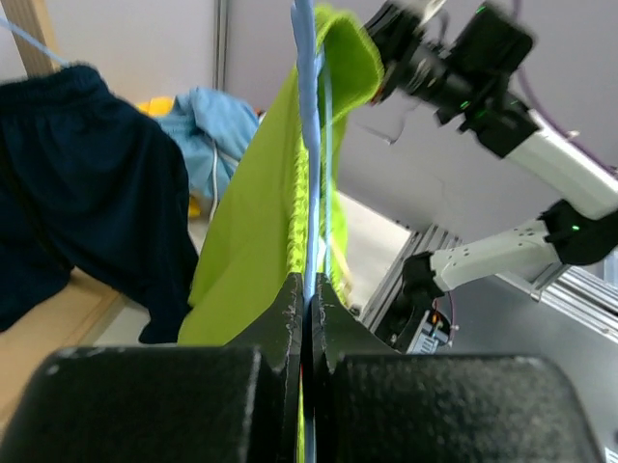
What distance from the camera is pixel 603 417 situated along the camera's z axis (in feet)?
2.37

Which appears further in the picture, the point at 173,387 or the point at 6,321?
the point at 6,321

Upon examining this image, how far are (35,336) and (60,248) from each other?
0.16 m

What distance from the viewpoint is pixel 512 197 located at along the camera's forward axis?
862 mm

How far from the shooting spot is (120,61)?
81.9 cm

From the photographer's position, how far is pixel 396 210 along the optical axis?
105.1 centimetres

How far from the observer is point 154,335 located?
632 millimetres

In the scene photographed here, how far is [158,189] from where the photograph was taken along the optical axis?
1.497 feet

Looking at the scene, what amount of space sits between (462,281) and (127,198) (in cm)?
54.4

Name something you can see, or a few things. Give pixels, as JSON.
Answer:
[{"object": "thin light-blue wire hanger", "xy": [305, 116]}]

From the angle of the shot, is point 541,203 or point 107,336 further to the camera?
point 541,203

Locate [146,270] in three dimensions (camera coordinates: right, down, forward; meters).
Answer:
(-0.249, 0.058, 0.562)

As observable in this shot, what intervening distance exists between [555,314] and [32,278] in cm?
109.2

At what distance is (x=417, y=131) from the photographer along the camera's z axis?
0.90 meters

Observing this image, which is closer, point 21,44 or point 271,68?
point 21,44

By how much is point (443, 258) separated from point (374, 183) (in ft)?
1.38

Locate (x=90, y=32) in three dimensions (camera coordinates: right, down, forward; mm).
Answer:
(-435, -392, 729)

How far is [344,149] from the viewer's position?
40.82 inches
